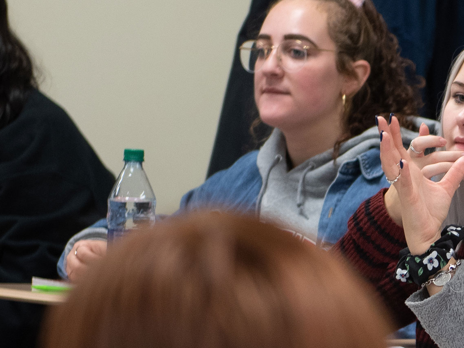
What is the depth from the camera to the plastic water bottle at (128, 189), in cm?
421.6
